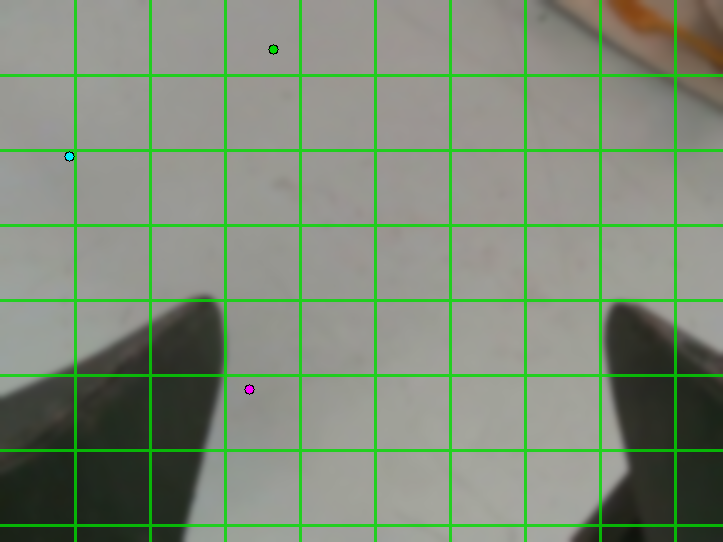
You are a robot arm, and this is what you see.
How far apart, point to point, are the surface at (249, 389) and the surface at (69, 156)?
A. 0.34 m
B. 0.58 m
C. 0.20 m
C.
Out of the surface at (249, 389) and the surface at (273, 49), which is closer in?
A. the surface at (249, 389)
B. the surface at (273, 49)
A.
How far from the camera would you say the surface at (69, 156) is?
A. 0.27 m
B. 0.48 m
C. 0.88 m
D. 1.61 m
B.
